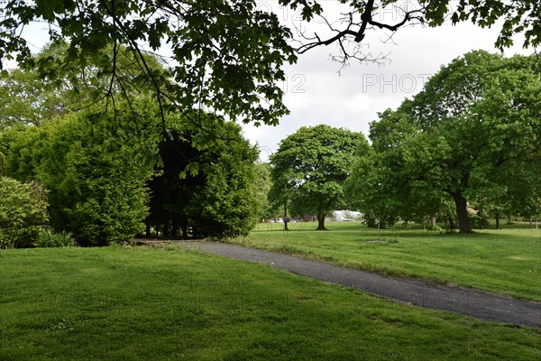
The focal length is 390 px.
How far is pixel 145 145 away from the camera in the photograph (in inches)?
218

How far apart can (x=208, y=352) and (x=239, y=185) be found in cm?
1209

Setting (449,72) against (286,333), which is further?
(449,72)

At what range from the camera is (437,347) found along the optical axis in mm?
5121

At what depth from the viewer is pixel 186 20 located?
4.17 meters

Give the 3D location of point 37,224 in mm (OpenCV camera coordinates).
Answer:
(-8299, 1557, 13938)

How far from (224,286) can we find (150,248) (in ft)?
20.6

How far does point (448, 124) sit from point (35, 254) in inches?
969

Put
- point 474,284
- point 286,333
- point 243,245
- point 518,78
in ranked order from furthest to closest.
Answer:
point 518,78
point 243,245
point 474,284
point 286,333

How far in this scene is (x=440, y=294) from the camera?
28.4 feet

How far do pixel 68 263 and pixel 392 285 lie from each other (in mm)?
8000

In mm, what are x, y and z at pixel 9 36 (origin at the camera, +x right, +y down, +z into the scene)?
(-3764, -2074, 5645)

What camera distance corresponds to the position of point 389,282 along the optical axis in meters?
9.59

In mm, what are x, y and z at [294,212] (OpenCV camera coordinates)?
(2438, 3266, 39938)

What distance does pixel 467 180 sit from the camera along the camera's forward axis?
25.0m

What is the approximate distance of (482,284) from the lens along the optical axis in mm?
9852

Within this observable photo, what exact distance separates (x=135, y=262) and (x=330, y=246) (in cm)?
860

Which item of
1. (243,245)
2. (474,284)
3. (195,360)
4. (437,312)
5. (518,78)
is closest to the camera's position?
(195,360)

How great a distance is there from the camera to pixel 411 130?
27.4 meters

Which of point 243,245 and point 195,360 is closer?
point 195,360

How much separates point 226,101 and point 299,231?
27679 millimetres

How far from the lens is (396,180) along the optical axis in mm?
26578

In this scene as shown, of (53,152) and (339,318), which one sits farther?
(53,152)
